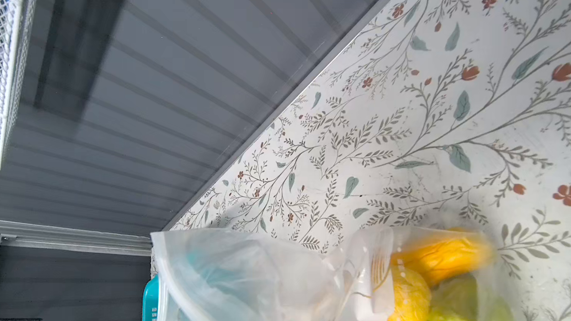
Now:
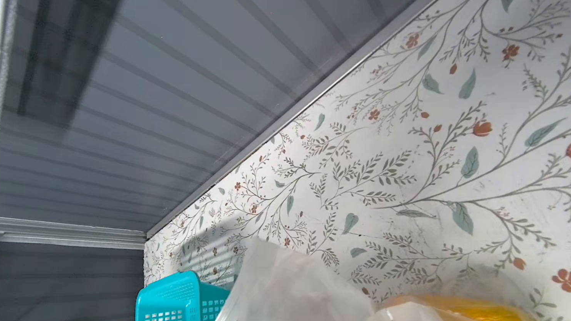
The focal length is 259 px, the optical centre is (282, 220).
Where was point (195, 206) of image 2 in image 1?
[200, 202]
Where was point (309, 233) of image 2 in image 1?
[311, 205]
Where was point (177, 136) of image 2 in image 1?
[182, 129]
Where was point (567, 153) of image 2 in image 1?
[553, 77]
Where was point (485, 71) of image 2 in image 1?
[467, 22]
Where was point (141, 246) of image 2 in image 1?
[148, 252]
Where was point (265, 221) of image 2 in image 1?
[268, 201]
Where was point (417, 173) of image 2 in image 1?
[412, 126]
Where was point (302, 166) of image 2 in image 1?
[302, 143]
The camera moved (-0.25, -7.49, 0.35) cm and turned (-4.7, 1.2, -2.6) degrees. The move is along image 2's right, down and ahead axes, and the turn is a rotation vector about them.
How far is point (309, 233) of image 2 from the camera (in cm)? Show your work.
Match in image 1: (311, 205)
Lens distortion: small
Corrected for the turn = (311, 205) rotated by (4.7, -1.2, 2.6) degrees = (307, 185)
Parallax in y = 185 - 233 = -48 px
Pixels from centre = 185 - 220 = -35 px
Depth = (focal length * move down - pixels from centre * move ahead) / parallax = (259 * (-7.49) - (-35) * 0.35) / (-48) = (-1939.91 - (-12.25)) / (-48) = -1927.66 / (-48) = 40.2 cm
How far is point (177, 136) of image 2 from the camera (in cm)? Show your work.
Match in image 1: (182, 129)
Lens distortion: small
Corrected for the turn = (182, 129) rotated by (4.7, -1.2, 2.6) degrees = (177, 99)
Parallax in y = 99 - 136 = -37 px
Pixels from centre = 99 - 220 = -121 px
Depth = (focal length * move down - pixels from centre * move ahead) / parallax = (259 * (-7.49) - (-121) * 0.35) / (-37) = (-1939.91 - (-42.35)) / (-37) = -1897.56 / (-37) = 51.3 cm
